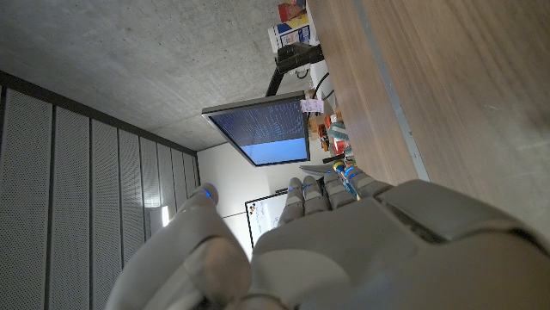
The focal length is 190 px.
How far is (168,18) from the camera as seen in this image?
960 millimetres

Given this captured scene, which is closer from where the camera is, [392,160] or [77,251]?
[392,160]

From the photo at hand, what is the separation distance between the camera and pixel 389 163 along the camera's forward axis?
29.1 cm

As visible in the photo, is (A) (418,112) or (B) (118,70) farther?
(B) (118,70)

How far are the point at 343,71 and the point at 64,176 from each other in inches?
65.94

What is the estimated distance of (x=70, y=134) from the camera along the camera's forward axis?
1.27 meters

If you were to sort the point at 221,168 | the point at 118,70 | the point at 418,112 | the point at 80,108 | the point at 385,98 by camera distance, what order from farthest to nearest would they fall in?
the point at 221,168 > the point at 80,108 > the point at 118,70 > the point at 385,98 > the point at 418,112

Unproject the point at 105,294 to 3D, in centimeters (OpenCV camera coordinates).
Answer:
(-111.5, 77.6, 124.4)

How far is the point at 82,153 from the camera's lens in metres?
1.31

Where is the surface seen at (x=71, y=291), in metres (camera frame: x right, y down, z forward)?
(-1.171, 0.668, 1.093)

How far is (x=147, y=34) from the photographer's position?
101.6cm

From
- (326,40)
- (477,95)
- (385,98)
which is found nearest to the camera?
(477,95)

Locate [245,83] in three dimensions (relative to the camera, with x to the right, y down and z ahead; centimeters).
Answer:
(-25.0, -60.5, 155.8)

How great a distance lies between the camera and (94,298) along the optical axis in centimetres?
118.2

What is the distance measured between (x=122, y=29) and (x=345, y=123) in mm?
1197

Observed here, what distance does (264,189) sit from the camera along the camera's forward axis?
240.6 cm

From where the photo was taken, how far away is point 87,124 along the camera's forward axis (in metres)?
1.38

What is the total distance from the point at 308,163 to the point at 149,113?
5.609 ft

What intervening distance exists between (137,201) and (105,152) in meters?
0.42

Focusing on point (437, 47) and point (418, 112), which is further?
point (418, 112)

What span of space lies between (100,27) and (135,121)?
0.91 m

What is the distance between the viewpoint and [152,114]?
1.66m

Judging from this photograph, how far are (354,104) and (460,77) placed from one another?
25.4cm
